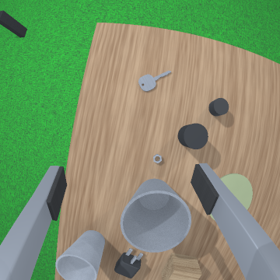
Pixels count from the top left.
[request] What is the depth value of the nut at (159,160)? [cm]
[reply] 29.2 centimetres
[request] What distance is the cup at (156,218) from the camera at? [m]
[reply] 0.272 metres
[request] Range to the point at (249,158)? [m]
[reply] 0.292 metres
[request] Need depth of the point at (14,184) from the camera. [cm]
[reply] 127.5 centimetres
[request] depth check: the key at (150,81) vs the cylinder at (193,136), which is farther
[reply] the key
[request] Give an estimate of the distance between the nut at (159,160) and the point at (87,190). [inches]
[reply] 5.3 inches
